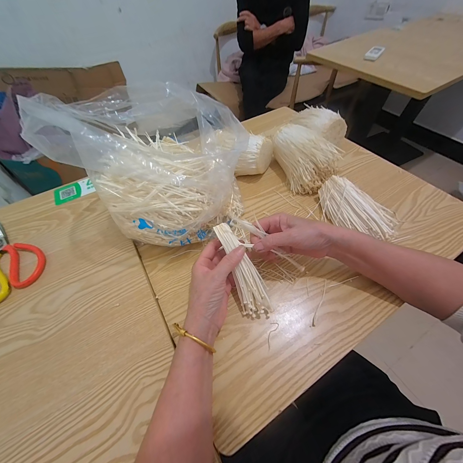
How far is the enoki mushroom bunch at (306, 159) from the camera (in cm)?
44.5
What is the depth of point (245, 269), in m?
0.283
